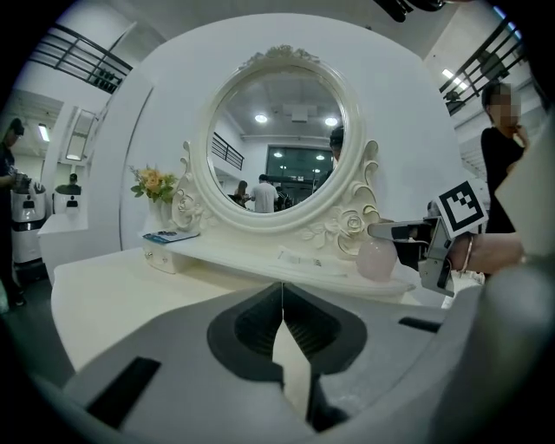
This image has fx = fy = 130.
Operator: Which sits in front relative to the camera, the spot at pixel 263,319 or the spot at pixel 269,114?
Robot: The spot at pixel 263,319.
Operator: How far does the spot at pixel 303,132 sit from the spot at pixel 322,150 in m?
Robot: 0.91 metres.
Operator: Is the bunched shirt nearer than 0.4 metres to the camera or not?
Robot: Not in the image.
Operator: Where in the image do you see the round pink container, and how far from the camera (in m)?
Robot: 379,259, 0.21 metres
